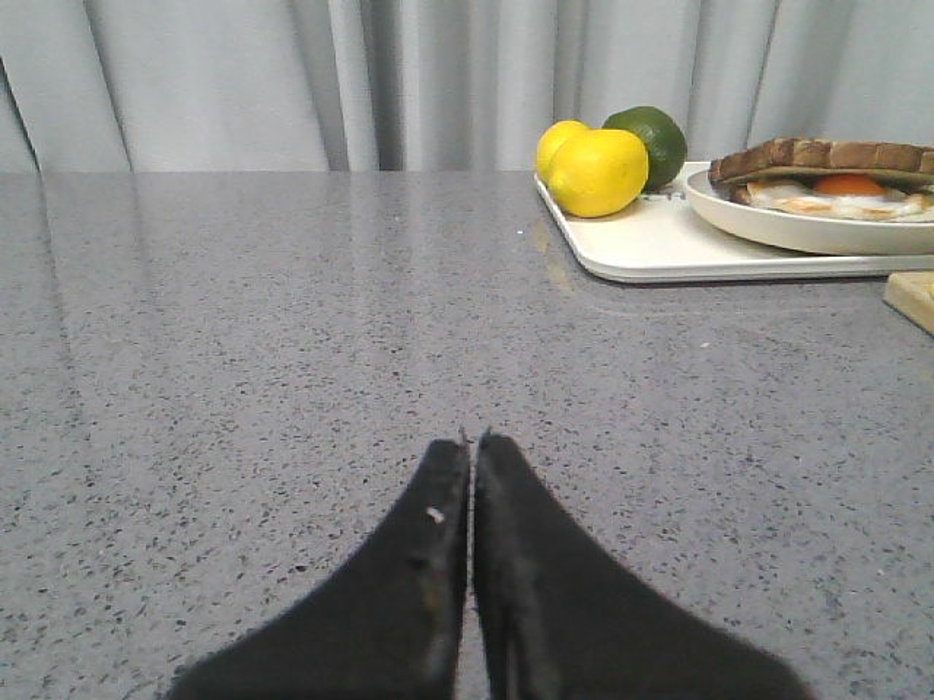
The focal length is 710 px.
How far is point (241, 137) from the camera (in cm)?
68.0
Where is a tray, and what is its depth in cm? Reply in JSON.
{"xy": [657, 241], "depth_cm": 48.3}
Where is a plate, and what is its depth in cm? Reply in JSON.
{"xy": [832, 236], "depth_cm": 41.4}
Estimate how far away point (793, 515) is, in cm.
23.2
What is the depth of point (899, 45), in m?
0.686
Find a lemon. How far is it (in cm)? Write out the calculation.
Location: (599, 171)
Endpoints: (549, 172), (647, 172)
Size in pixels = 647 − 549 = 98 px
Actual size ≈ 7.4 cm
Depth = focal length × actual size / size in pixels = 710 × 7.4 / 98 = 53.6 cm
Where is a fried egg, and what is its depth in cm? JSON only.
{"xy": [838, 196], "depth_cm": 46.9}
